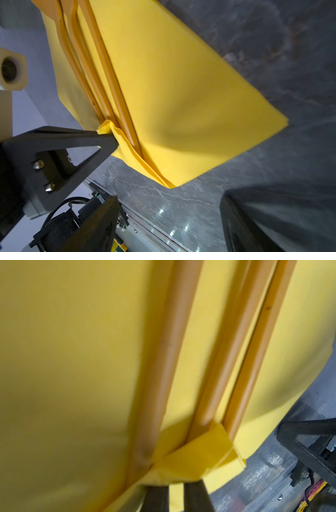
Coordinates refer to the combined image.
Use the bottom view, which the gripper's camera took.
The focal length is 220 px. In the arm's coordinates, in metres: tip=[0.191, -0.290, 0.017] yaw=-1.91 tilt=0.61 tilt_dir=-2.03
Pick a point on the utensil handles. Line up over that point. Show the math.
Utensil handles: pixel (171, 339)
Where the gripper would land: (166, 473)
Error right in the image ≈ 0.000 m
Error up in the image ≈ 0.065 m
Image right, in the arm's axes = (cos(yaw), sin(yaw)) = (cos(-1.91), sin(-1.91)) = (-0.333, -0.943)
Image up, in the arm's axes = (-sin(yaw), cos(yaw)) = (0.943, -0.333)
Move = error right × image right + error up × image up = 0.000 × (-0.333, -0.943) + 0.065 × (0.943, -0.333) = (0.061, -0.022) m
New position = tip + move = (0.191, -0.290) + (0.061, -0.022) = (0.252, -0.312) m
Distance to move = √(0.061² + (-0.022)²) = 0.065 m
Lined up before the move (within 0.02 m)? 0.065 ≥ 0.02, so no
